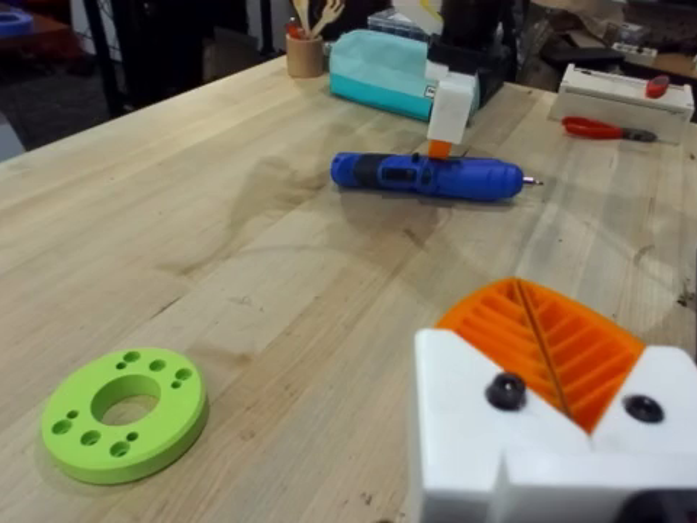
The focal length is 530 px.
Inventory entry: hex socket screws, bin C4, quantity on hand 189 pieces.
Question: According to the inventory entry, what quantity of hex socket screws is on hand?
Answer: 189 pieces.

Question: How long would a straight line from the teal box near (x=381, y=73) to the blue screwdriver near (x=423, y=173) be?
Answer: about 26.5cm

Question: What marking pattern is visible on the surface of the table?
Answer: Wood grain with some darker stains.

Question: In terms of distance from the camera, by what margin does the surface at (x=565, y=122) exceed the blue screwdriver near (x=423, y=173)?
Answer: about 19.8cm

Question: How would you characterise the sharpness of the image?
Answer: Slightly soft and blurry.

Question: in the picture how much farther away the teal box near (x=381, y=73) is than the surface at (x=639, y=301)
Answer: about 29.5cm

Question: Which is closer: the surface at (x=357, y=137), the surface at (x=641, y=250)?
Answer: the surface at (x=641, y=250)

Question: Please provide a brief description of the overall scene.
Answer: The photo shows a light wooden work surface holding a lime-green disc, a blue power tool, a teal case and a red-handled tool, among other items. A white and orange gripper is visible in the foreground, and the background is dark and cluttered.

